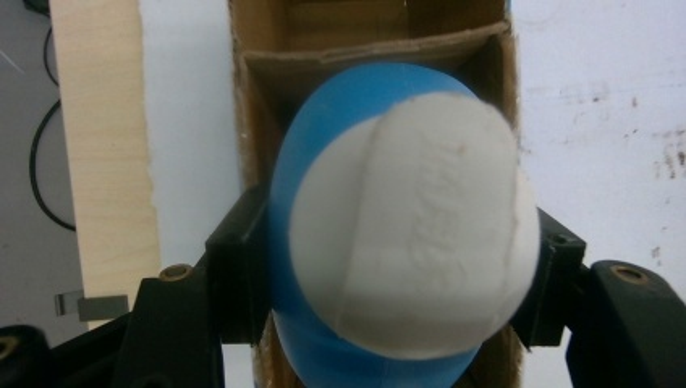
Operator: Give the 3D distance separating the surface at (x=678, y=152) and the white cap near (x=413, y=235). Answer in a sentence.
Robot: My estimate is 13.7 inches.
Operator: The surface at (x=376, y=259) and the surface at (x=193, y=28): how much farther off is the second one? Answer in a sentence.
Robot: The surface at (x=193, y=28) is 8.8 inches farther back.
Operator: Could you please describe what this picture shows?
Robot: A blue bottle-like container with a white top, marked with raised lettering, is seen from above between black gripper fingers over a divided cardboard box.
Operator: Estimate the camera's range to the surface at (x=97, y=322). Answer in a sentence.
Robot: Its depth is about 11.9 inches.
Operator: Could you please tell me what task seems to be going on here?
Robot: The gripper seems to be picking up a container from a cardboard box or placing it there.
Operator: What is the depth value of the white cap near (x=413, y=235)? Tell me briefly.
Robot: About 2.4 inches from the camera.
